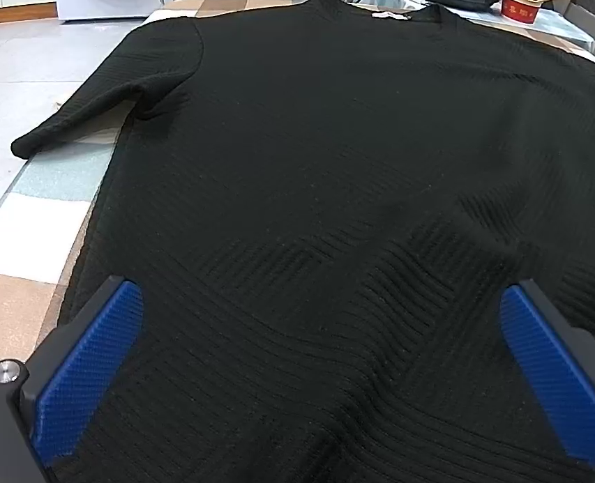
Distance from the black sweater at (367, 166) to point (302, 293)? Reply in plain English.

My estimate is 0.123 m.

how far away is the black sweater at (367, 166) from the camera in this shot
Reply in plain English.

Looks like 0.310 m.

How much distance separates the camera from point (564, 355)? Reply in plain English.

The camera is 0.079 m from point (564, 355).

Okay, point (56, 85) versus point (374, 257): which one's closer to the camera? Reply in plain English.

The nearer one is point (374, 257).

Camera distance of point (302, 293)? Reply in plain English.

That's 0.232 m.

